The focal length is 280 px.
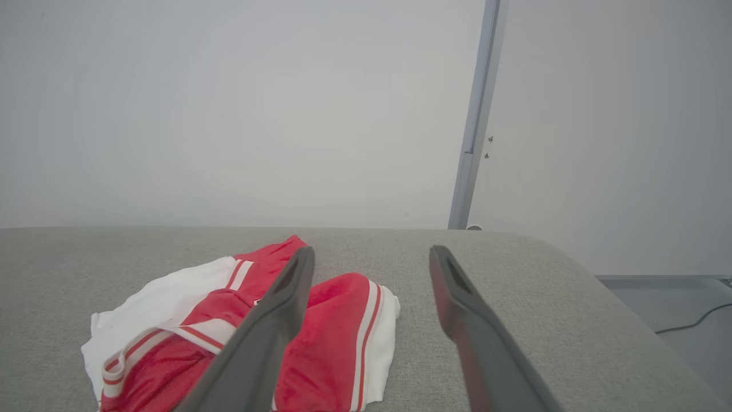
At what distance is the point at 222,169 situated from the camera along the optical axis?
570mm

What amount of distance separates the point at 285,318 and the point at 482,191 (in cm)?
63.4

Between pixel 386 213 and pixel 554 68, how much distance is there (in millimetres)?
439

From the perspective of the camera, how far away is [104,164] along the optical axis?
0.561 metres

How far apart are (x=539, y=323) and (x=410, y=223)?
0.368 metres

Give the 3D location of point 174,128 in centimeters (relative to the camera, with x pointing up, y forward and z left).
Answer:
(14.9, 53.6, 37.1)

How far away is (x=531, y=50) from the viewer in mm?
522

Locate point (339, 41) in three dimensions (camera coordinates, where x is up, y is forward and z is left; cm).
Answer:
(28.9, 49.1, 4.5)

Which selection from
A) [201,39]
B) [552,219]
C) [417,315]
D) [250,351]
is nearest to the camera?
[250,351]

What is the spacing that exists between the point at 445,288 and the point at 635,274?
38.99 inches

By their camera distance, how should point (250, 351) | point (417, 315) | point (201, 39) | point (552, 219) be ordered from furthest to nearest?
1. point (552, 219)
2. point (201, 39)
3. point (417, 315)
4. point (250, 351)

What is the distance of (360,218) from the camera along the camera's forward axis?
620mm

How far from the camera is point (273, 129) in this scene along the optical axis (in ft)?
1.778

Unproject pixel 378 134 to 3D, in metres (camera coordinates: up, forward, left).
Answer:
(0.140, 0.554, -0.027)

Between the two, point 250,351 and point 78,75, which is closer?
point 250,351

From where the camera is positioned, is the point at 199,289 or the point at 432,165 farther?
the point at 432,165

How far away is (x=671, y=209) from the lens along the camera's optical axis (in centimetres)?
66.6

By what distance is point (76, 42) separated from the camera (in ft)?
1.541

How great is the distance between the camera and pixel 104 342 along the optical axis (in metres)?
0.234

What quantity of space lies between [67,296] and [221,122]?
0.355 meters

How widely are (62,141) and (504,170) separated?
0.927 meters

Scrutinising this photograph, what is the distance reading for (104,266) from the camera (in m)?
0.364
